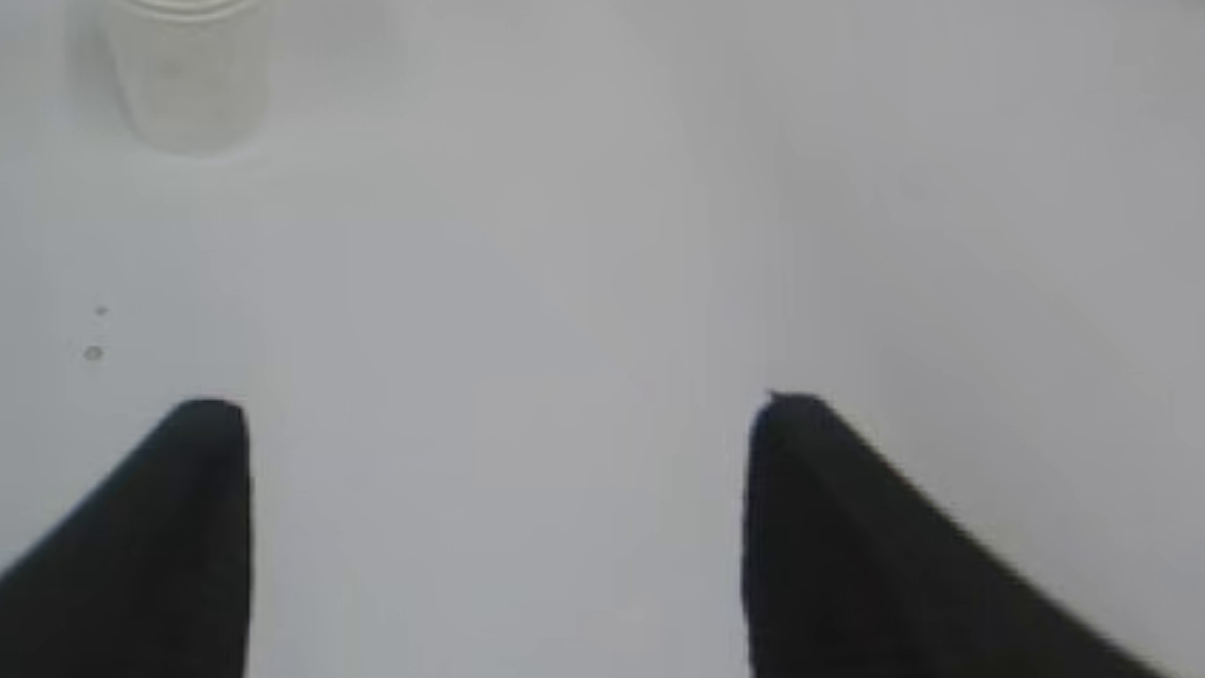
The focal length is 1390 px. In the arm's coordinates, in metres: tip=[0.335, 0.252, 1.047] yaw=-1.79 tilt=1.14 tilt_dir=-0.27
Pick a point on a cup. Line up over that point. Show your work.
Cup: pixel (182, 12)
Going straight down, the gripper lands: below the image
Gap right in the image ≈ -0.081 m
Gap up in the image ≈ 0.293 m
Image right, in the arm's axes = (cos(yaw), sin(yaw)) = (cos(-1.79), sin(-1.79)) = (-0.217, -0.976)
Image up, in the arm's axes = (-sin(yaw), cos(yaw)) = (0.976, -0.217)
Move = gap right × image right + gap up × image up = -0.081 × (-0.217, -0.976) + 0.293 × (0.976, -0.217) = (0.304, 0.015) m
Goal = tip + move = (0.335, 0.252) + (0.304, 0.015) = (0.639, 0.267) m
Length of the move = √(0.304² + 0.015²) = 0.304 m
Lined up already (within 0.02 m)? 0.304 ≥ 0.02, so no
